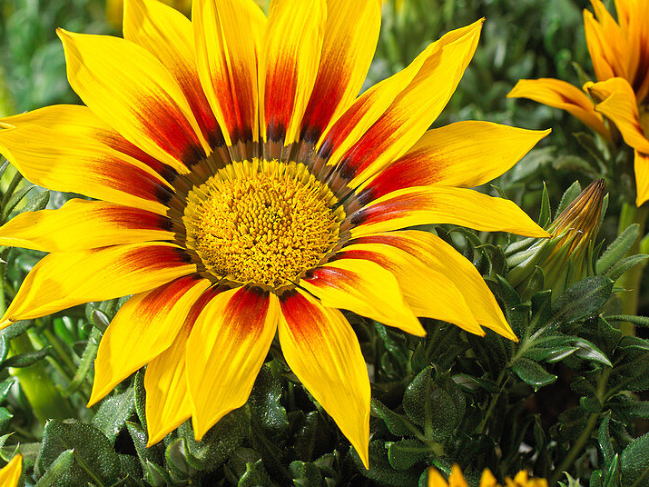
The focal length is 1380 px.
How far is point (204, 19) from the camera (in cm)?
19.1
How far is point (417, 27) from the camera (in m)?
0.274
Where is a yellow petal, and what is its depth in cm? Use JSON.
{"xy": [292, 46], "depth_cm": 19.6}
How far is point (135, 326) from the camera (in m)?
0.175
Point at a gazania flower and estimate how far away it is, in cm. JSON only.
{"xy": [257, 193], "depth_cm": 20.4}
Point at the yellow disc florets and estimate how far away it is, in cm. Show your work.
Location: (260, 222)
Endpoints: (185, 225), (343, 218)
Span in pixels = sqrt((343 - 185)**2 + (225 - 218)**2) = 158 px
True span ~ 2.3 cm
Depth = focal length * true span / span in pixels = 1380 * 2.3 / 158 = 20.1 cm
